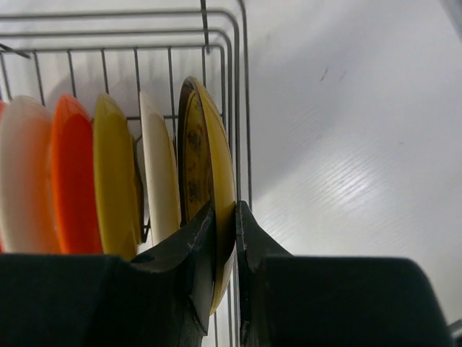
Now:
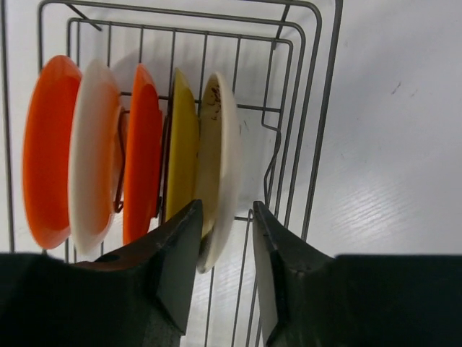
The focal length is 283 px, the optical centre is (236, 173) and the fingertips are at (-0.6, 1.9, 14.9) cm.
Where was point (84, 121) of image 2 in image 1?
[11, 162]
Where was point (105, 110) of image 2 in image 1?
[35, 145]
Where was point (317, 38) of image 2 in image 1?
[237, 40]
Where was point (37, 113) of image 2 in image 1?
out of view
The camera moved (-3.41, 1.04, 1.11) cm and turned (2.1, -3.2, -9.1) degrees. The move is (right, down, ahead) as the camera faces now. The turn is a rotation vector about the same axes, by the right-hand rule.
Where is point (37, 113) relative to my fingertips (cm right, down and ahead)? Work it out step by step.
Match in image 1: out of view, so can't triangulate
Depth by eye ≈ 18.1 cm
Right of the camera ≈ -12.9 cm
Down from the camera ≈ -3.9 cm
From the fingertips = (right, down, depth) - fingertips = (-12.9, -3.9, 18.1) - (-0.6, 1.9, 14.9) = (-12.3, -5.8, 3.2) cm
If I closed now, would that point be between the fingertips? no
